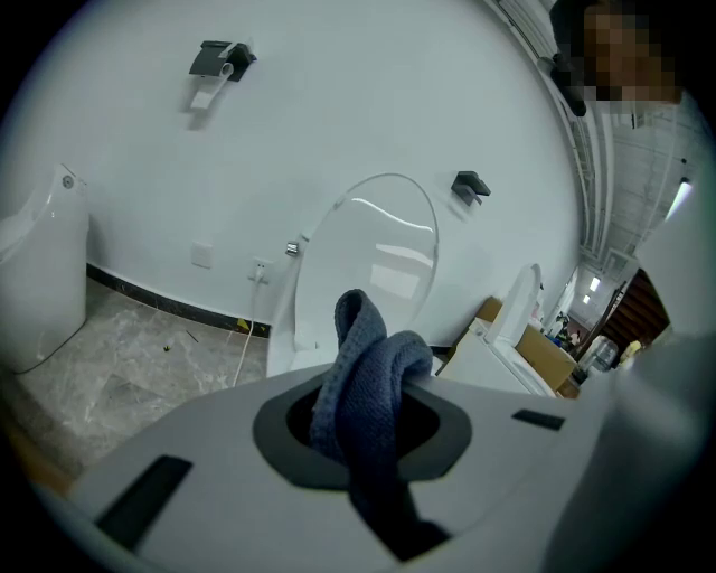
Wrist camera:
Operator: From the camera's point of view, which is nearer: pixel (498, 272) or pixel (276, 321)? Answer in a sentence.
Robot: In the comparison between pixel (498, 272) and pixel (276, 321), the closer to the camera is pixel (276, 321).
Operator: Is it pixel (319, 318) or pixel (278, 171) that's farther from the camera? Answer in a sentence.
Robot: Between pixel (319, 318) and pixel (278, 171), the greater distance from the camera belongs to pixel (278, 171).
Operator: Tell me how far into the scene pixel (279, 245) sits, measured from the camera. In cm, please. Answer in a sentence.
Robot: The camera is separated from pixel (279, 245) by 59.5 cm.
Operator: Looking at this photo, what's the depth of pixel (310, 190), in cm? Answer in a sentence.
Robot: Along the camera's viewing axis, pixel (310, 190) is 53.8 cm out.
